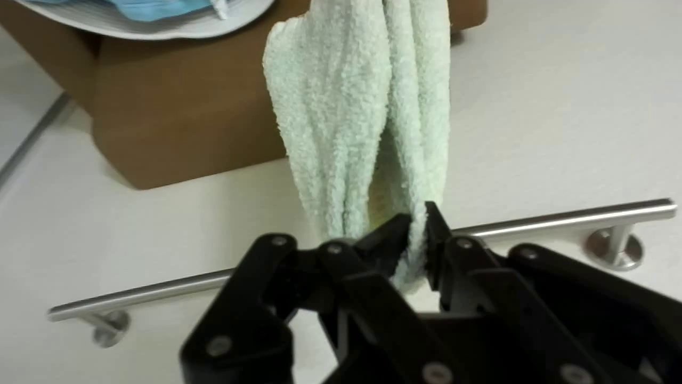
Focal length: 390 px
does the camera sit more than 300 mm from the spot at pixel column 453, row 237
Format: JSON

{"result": false}

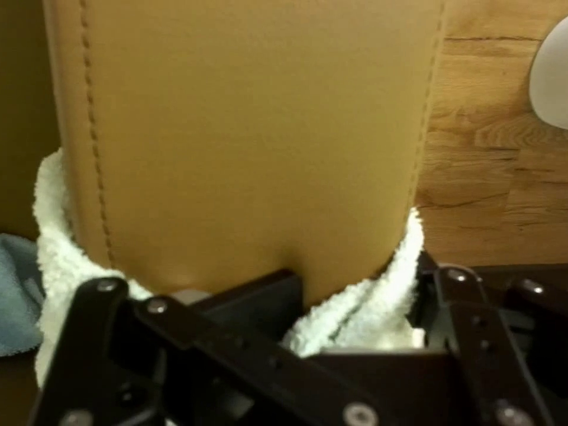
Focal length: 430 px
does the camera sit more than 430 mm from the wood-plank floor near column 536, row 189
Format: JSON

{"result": true}

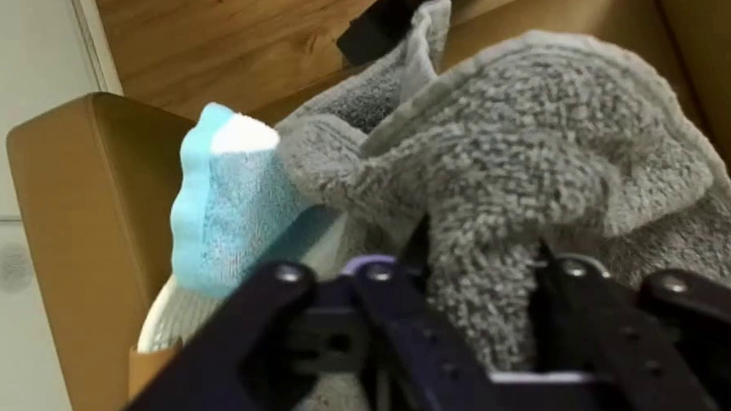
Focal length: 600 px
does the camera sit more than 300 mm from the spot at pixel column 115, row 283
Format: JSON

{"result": true}

